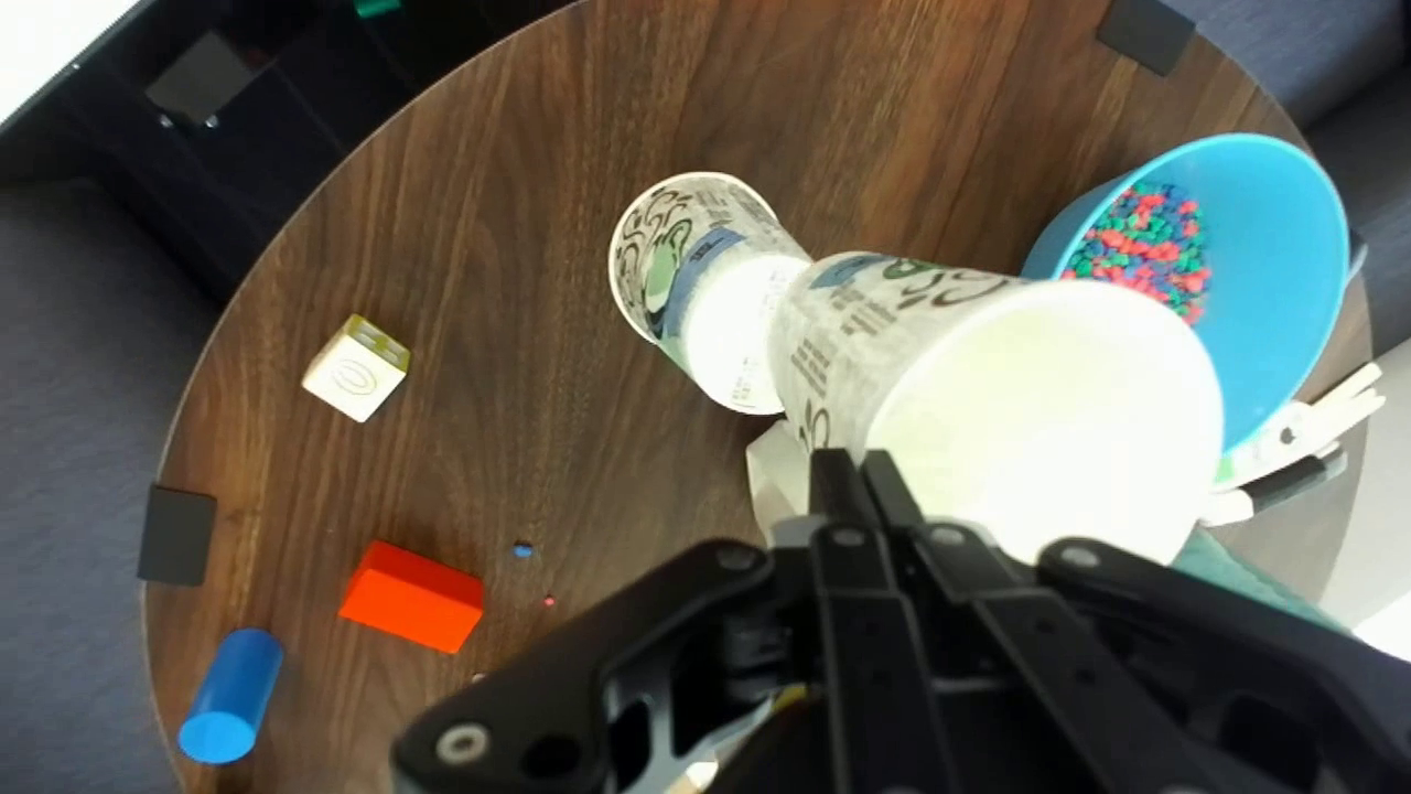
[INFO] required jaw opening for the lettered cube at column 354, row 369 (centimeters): 3.3
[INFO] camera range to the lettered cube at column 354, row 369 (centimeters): 34.6
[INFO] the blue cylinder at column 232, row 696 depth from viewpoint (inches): 14.5
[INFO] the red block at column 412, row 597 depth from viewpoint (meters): 0.393
